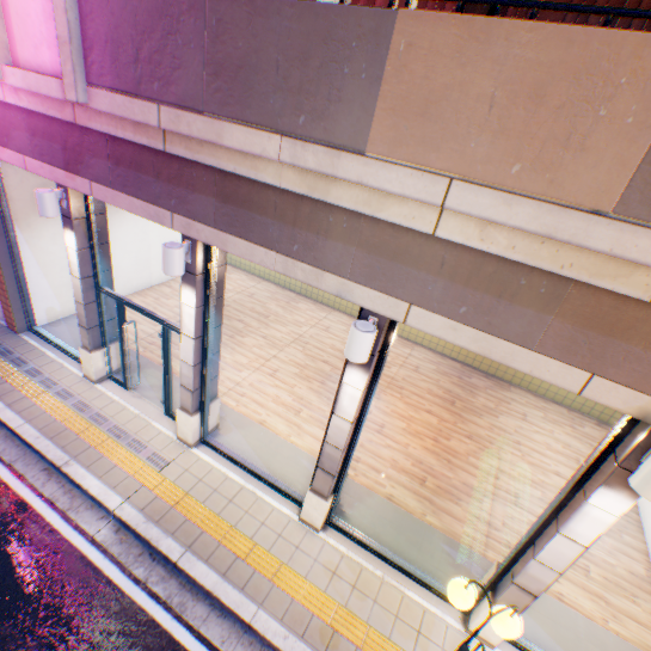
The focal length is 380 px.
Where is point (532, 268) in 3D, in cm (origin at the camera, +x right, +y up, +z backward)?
(183, 51, -355)

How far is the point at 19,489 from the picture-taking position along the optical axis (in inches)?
241

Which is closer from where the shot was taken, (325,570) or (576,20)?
(576,20)

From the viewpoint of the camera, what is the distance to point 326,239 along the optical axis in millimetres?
4351

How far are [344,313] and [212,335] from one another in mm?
7403

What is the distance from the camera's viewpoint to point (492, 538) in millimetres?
7115

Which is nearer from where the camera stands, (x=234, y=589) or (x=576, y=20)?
(x=576, y=20)

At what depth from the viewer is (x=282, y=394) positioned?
9227 mm

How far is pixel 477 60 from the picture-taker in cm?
300

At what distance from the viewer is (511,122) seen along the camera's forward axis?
305 cm

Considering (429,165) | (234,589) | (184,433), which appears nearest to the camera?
(429,165)

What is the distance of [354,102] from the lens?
11.5ft

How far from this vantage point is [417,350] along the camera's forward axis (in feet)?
40.5

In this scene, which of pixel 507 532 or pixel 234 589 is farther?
pixel 507 532

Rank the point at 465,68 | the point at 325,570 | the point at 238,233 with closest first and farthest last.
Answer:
the point at 465,68 < the point at 238,233 < the point at 325,570

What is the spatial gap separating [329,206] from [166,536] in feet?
18.1

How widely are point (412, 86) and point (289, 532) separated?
640 cm

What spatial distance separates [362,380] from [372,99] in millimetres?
3057

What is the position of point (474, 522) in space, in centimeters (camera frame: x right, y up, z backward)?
(279, -372, -731)

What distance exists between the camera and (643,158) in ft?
9.19

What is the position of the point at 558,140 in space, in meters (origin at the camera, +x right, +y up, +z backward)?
(1.71, 1.37, -2.97)

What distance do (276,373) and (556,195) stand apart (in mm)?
7792

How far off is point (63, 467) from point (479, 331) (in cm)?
704
